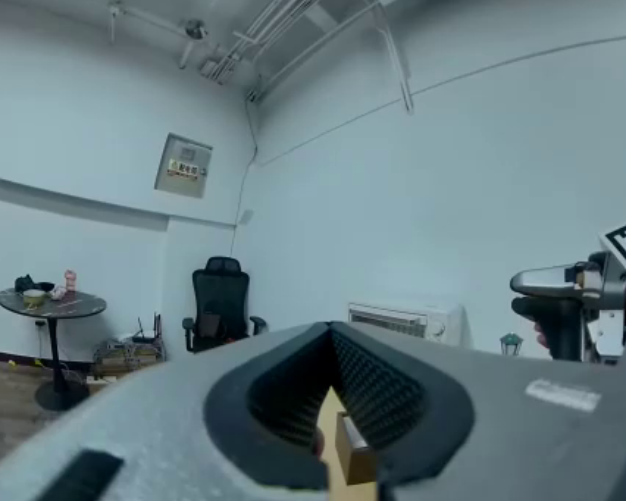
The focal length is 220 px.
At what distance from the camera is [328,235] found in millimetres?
1440

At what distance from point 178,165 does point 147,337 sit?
1569 millimetres

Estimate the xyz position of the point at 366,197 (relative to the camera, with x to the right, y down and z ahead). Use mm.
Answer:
(315, -307, 1245)

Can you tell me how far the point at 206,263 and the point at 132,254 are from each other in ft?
2.225

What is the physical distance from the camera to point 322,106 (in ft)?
5.175

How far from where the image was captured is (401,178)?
108.8 centimetres

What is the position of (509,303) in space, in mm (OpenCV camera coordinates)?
(775, 238, 708)

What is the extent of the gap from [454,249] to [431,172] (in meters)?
0.396

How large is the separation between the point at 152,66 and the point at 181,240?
180.6 cm

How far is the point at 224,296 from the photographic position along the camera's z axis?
198.7 centimetres

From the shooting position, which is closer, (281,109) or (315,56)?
(315,56)

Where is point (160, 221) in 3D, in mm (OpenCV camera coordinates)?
(-1401, -235, 1816)

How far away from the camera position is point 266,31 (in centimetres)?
138.8

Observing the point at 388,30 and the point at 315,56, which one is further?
the point at 315,56

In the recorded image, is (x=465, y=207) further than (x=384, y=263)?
No

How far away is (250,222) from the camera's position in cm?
221.3

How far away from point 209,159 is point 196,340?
171.3 cm

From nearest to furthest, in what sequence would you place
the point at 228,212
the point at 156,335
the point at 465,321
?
the point at 465,321 → the point at 156,335 → the point at 228,212

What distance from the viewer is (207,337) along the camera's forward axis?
182.9 cm

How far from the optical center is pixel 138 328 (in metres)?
1.682

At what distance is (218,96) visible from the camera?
2014 millimetres

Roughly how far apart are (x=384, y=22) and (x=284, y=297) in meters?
2.224

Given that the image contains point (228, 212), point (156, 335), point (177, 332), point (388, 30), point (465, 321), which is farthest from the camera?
point (228, 212)
